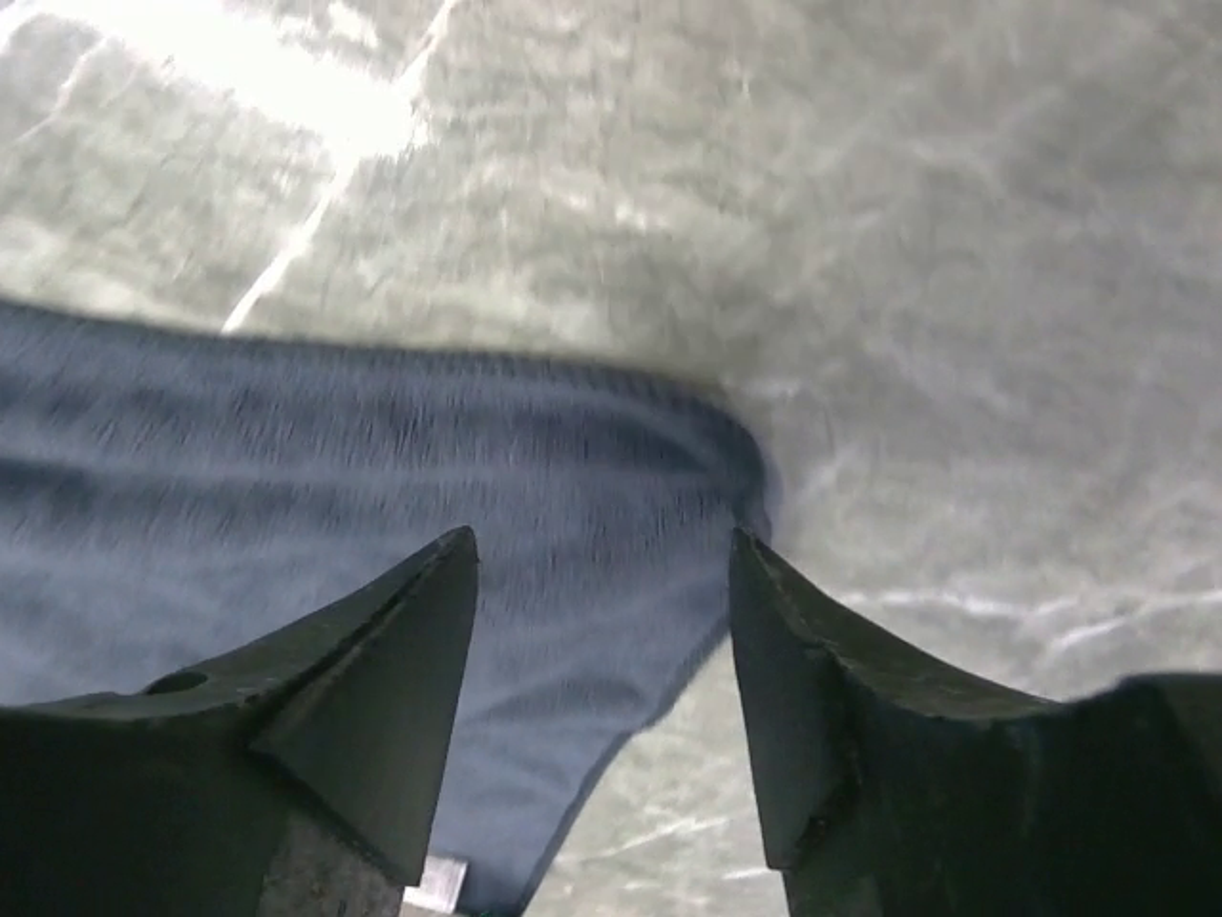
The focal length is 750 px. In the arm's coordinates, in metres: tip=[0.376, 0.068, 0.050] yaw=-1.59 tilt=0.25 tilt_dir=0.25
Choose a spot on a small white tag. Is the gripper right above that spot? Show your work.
Small white tag: at (443, 877)
Spot straight below the gripper: (615, 443)
Gap right in the image ≈ -0.079 m
Gap up in the image ≈ -0.231 m
Image right, in the arm's axes = (cos(yaw), sin(yaw)) = (cos(-1.59), sin(-1.59)) = (-0.019, -1.000)
Image up, in the arm's axes = (-sin(yaw), cos(yaw)) = (1.000, -0.019)
Move = gap right × image right + gap up × image up = -0.079 × (-0.019, -1.000) + (-0.231) × (1.000, -0.019) = (-0.229, 0.083) m
New position = tip + move = (0.376, 0.068) + (-0.229, 0.083) = (0.147, 0.151) m
Length of the move = √((-0.229)² + 0.083²) = 0.244 m
Lined up (within 0.02 m)? 0.244 ≥ 0.02, so no
